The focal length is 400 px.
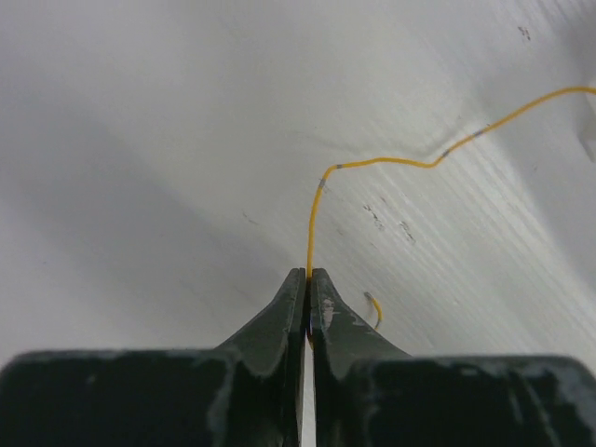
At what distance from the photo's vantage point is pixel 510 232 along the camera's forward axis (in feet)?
0.55

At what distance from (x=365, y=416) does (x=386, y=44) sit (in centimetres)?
14.8

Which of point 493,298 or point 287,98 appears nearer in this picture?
point 287,98

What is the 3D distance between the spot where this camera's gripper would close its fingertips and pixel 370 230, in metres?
0.04

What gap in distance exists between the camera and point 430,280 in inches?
6.74

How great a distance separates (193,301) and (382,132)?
4.05 inches

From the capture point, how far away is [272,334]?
8.5 centimetres

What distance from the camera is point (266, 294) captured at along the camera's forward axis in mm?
169

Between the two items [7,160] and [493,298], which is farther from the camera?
[493,298]

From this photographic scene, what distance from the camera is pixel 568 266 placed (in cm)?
17.3

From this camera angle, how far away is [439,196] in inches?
6.44

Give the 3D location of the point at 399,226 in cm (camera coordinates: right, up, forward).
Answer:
(4.2, -0.1, 16.6)

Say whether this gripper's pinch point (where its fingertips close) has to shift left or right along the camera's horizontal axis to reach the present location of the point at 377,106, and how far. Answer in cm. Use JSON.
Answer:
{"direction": "right", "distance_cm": 2.7}

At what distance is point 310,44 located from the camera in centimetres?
15.0

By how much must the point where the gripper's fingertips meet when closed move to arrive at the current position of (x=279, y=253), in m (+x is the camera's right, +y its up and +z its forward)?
(-0.011, 0.007, 0.017)

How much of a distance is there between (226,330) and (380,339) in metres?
0.10

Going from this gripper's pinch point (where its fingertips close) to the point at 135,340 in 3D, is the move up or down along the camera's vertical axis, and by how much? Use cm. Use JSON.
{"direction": "down", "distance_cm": 3.0}

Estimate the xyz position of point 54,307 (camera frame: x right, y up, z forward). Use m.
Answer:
(-0.099, -0.034, 0.166)

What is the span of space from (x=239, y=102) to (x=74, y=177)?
0.228 ft

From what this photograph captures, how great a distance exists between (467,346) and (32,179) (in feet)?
0.64

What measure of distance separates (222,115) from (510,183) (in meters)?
0.12

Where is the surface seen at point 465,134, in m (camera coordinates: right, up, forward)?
(0.067, 0.036, 0.159)

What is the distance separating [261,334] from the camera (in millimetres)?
85

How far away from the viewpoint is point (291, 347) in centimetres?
8.0
